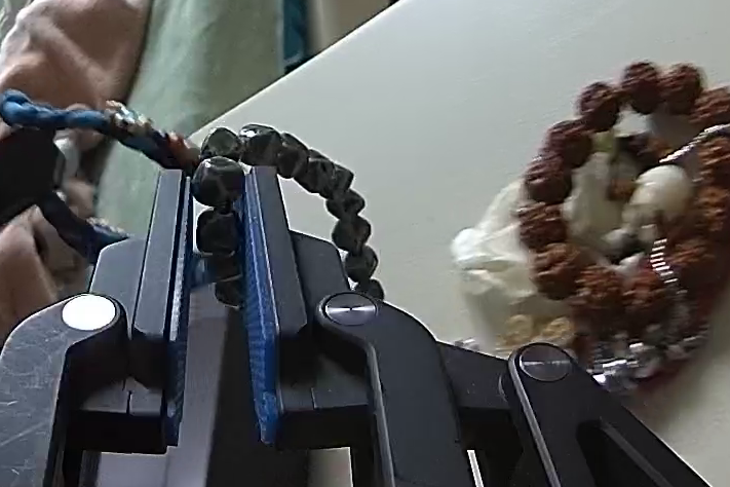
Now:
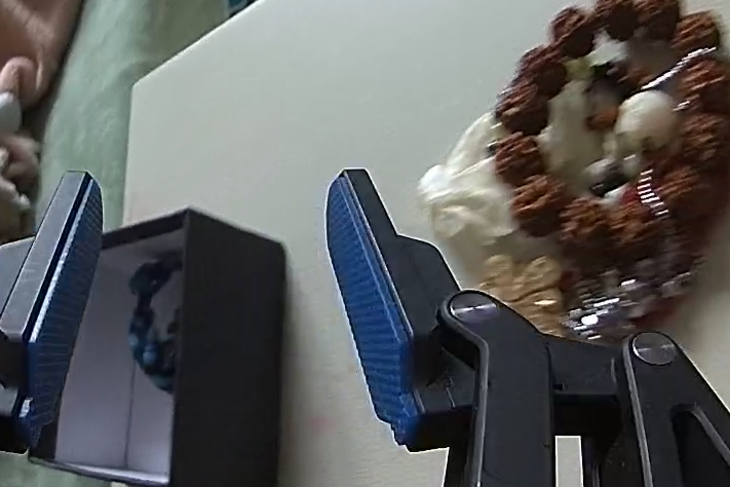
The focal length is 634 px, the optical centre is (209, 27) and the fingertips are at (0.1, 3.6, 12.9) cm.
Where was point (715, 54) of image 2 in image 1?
out of view
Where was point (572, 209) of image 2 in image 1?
[587, 275]
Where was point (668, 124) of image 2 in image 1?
[683, 197]
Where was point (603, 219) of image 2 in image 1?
[615, 285]
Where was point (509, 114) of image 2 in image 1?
[535, 184]
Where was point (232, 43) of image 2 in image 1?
[284, 101]
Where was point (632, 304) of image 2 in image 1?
[639, 365]
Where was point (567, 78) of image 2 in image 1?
[592, 150]
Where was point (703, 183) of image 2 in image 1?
[711, 253]
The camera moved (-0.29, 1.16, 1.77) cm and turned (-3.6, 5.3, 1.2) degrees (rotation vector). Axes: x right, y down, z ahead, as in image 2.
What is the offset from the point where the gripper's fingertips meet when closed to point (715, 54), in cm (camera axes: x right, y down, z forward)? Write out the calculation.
Same point in image 1: out of view, so can't triangulate
Estimated depth ≈ 15.0 cm
Right of the camera ≈ 15.7 cm
Down from the camera ≈ 0.8 cm
Offset = (right, down, depth) - fingertips = (15.7, 0.8, 15.0) - (0.1, 3.6, 12.9) = (15.6, -2.8, 2.1) cm
Between the fingers? no
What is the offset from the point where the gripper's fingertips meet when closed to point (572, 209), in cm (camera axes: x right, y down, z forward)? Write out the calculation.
Same point in image 1: (587, 275)
Lens distortion: too large to triangulate
Estimated depth ≈ 16.3 cm
Right of the camera ≈ 10.9 cm
Down from the camera ≈ 5.5 cm
Offset = (right, down, depth) - fingertips = (10.9, 5.5, 16.3) - (0.1, 3.6, 12.9) = (10.8, 1.9, 3.4) cm
Between the fingers? no
